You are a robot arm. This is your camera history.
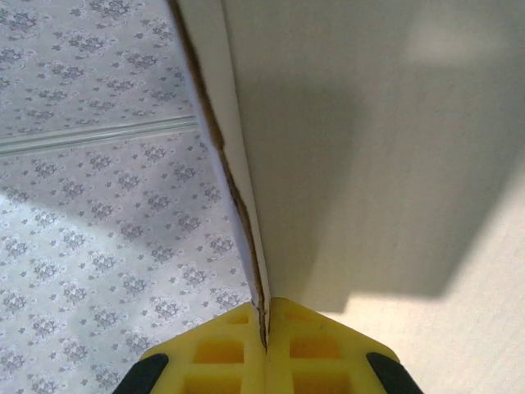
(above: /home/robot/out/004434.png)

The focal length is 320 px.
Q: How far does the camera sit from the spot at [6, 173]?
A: Its depth is about 73.5 cm.
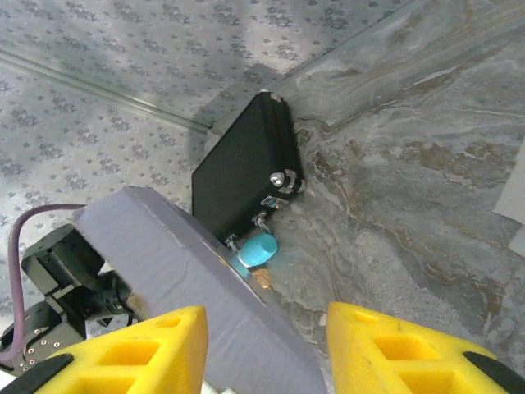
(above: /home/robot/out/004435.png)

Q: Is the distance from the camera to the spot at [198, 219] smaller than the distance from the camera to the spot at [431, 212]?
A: no
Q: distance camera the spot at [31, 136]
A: Close to 72.2 cm.
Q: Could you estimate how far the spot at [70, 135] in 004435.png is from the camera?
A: Looks like 76.7 cm.
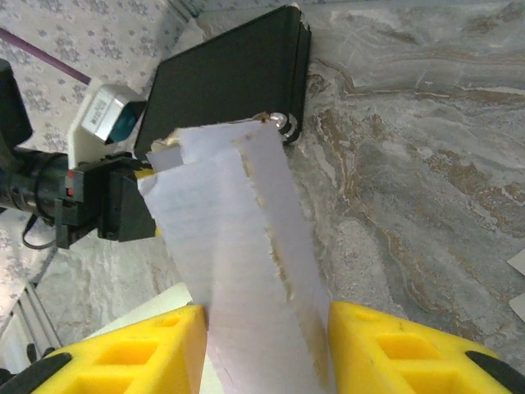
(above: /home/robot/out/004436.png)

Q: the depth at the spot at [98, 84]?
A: Roughly 24.0 cm.
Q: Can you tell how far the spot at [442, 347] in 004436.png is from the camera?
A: Around 6.5 cm.
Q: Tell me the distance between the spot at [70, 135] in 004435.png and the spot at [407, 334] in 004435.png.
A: ~87.4 cm
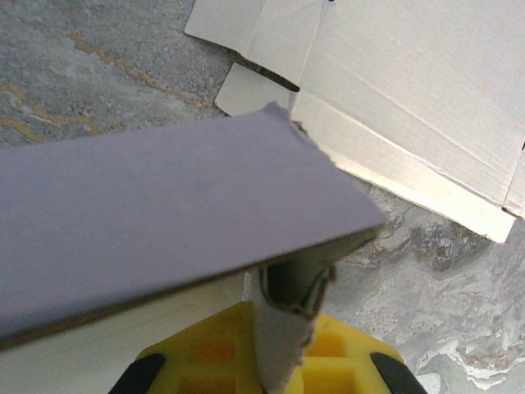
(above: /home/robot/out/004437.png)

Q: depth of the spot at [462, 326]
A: Around 24.6 cm.
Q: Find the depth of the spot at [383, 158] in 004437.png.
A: About 18.8 cm from the camera.
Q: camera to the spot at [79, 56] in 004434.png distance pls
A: Its depth is about 51.8 cm.
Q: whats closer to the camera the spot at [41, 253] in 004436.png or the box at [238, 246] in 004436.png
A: I'd say the box at [238, 246] in 004436.png.
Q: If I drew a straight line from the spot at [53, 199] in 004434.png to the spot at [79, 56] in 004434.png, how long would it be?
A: Roughly 35.7 cm.
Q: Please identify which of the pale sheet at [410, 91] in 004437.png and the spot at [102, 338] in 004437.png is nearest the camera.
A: The spot at [102, 338] in 004437.png, I think.
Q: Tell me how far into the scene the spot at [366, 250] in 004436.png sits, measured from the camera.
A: Its depth is about 33.8 cm.
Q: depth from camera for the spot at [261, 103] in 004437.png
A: 15.6 cm from the camera.
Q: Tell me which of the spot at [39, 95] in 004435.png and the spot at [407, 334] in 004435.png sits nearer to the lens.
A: It looks like the spot at [407, 334] in 004435.png is nearer.
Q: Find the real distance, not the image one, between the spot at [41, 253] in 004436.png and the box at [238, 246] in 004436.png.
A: I get 81.7 cm.
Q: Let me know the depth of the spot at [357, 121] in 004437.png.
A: It's 17.1 cm away.
